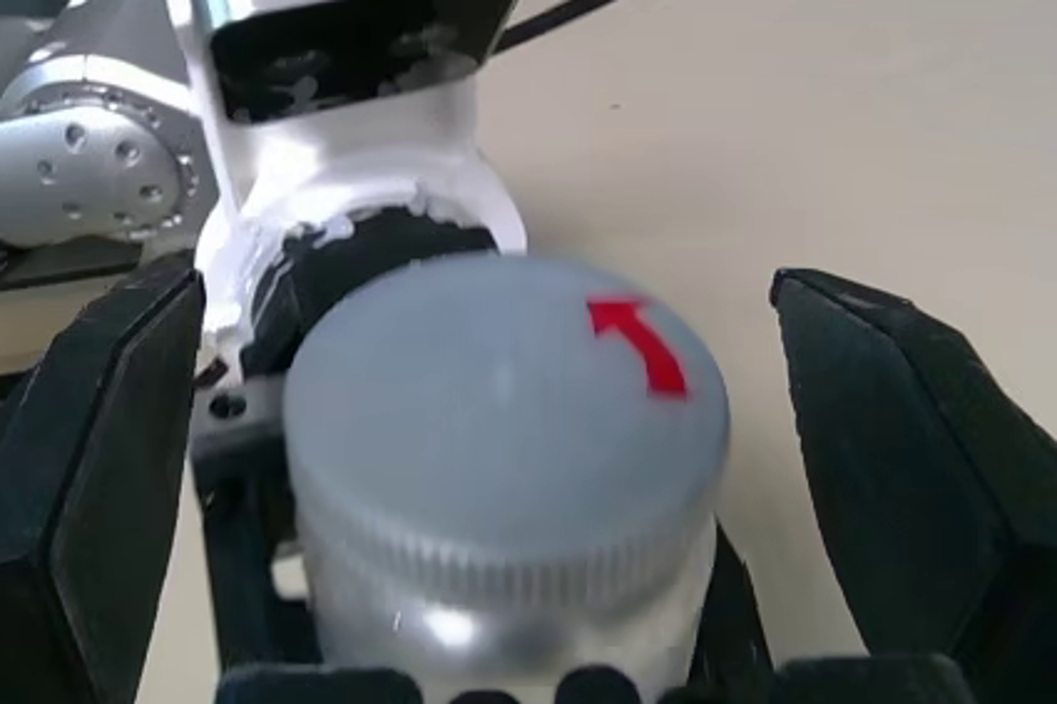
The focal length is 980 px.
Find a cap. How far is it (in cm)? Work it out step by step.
Location: (501, 384)
Edges: (287, 430), (727, 430)
Size in pixels = 727 - 287 = 440 px
Physical size: about 4.7 cm
Depth = focal length * physical size / size in pixels = 980 * 4.7 / 440 = 10.5 cm
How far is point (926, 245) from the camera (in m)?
0.389
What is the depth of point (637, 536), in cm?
9.1
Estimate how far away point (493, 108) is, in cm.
52.6
